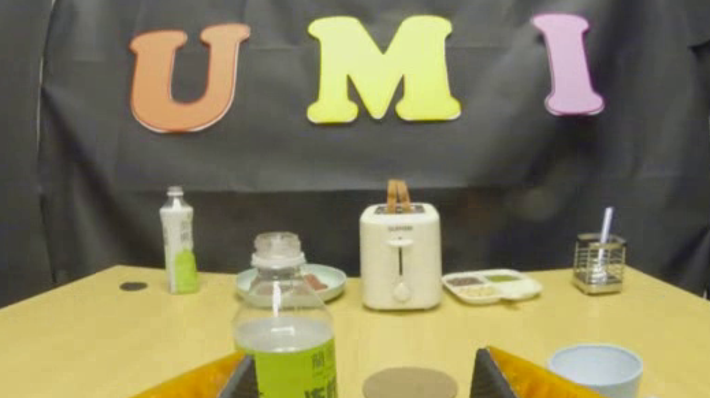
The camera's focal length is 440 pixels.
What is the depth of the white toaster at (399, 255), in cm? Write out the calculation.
Actual span ≈ 12.1 cm
Edges: (360, 255), (439, 255)
Span in pixels = 439 − 360 = 79 px
Distance = focal length × actual span ÷ span in pixels = 440 × 12.1 ÷ 79 = 67.4 cm
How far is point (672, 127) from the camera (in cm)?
89.6
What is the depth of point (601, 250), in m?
0.68
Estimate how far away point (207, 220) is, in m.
0.91
